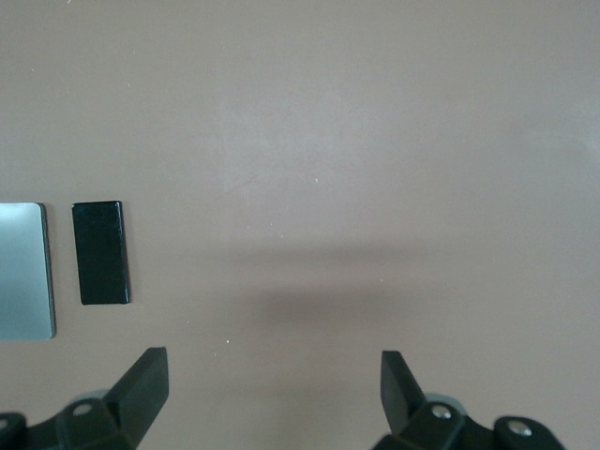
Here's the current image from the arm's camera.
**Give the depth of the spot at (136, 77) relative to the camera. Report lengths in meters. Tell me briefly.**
Approximately 0.523 m.

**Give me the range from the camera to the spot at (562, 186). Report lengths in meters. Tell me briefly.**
Around 0.539 m.

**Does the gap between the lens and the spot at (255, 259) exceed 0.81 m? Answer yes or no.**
No.

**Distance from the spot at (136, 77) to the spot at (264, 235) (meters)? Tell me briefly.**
~0.296 m

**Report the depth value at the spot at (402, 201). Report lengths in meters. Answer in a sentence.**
It's 0.541 m away.

